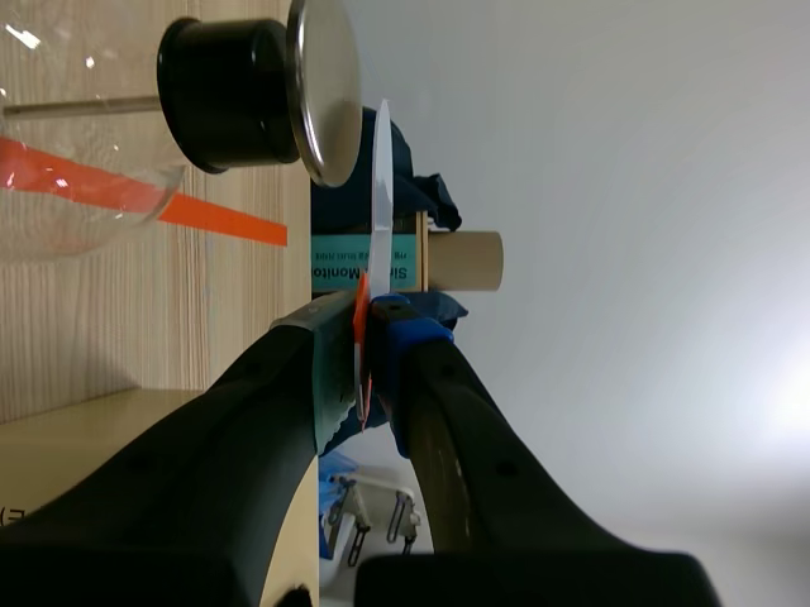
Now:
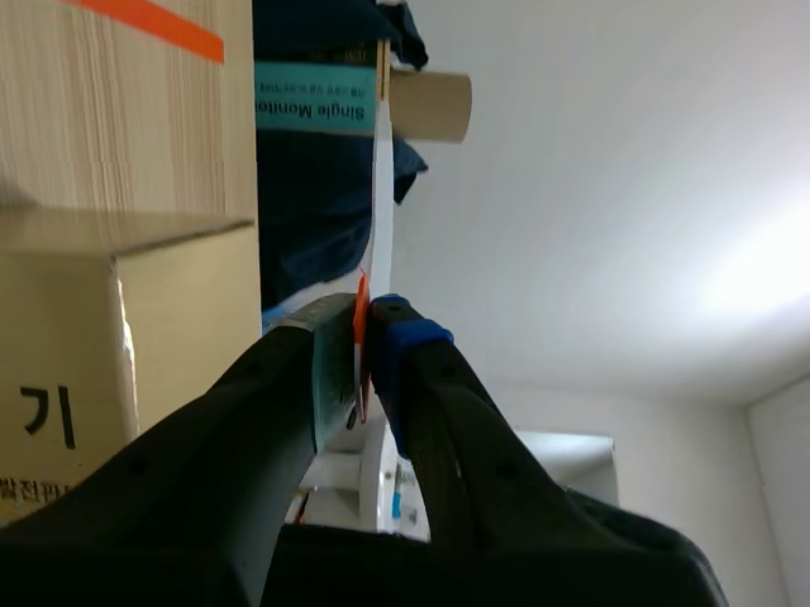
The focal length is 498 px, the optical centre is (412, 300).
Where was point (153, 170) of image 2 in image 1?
[228, 343]
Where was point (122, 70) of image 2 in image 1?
[209, 266]
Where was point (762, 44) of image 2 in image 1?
[773, 177]
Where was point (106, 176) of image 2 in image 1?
[191, 354]
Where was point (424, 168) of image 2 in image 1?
[464, 313]
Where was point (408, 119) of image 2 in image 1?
[446, 273]
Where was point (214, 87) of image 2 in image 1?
[279, 266]
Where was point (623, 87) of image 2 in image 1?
[646, 223]
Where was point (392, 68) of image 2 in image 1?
[430, 231]
